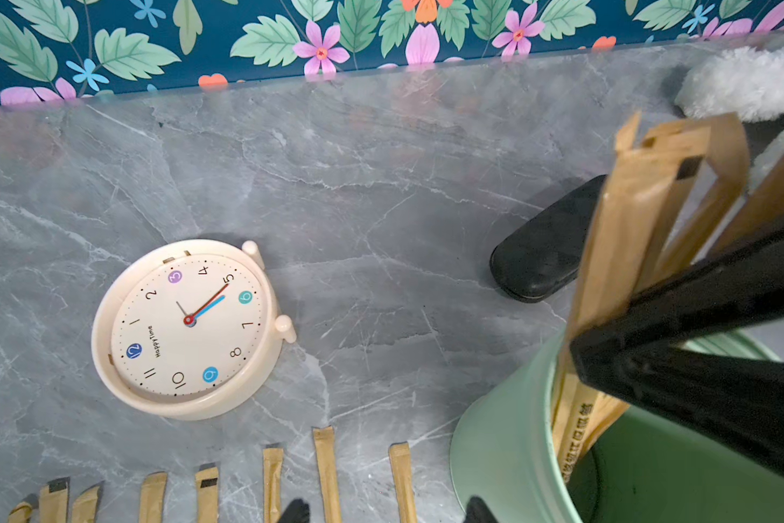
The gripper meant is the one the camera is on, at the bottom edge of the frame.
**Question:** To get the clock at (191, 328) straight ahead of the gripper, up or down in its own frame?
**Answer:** Go down.

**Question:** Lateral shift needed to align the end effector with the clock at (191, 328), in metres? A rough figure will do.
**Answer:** Estimate: 0.15 m to the left.

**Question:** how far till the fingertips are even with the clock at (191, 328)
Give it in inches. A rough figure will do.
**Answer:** Around 7 in to go.

